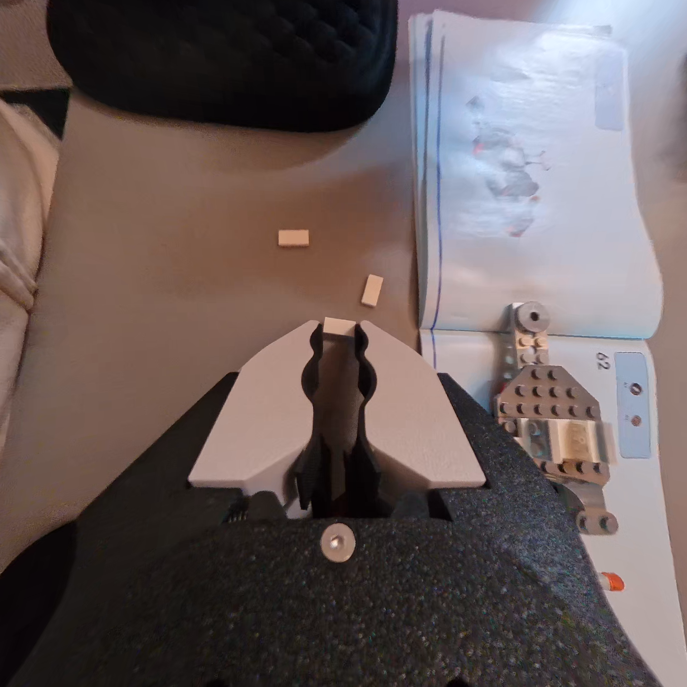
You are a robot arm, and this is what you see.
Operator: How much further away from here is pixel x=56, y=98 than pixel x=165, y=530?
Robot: by 10.8 cm
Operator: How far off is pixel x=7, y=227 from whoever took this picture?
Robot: Depth: 13.5 cm.
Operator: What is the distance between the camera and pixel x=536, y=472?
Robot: Close to 6.6 cm.
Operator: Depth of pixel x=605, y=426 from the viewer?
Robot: 11.6 cm, roughly.
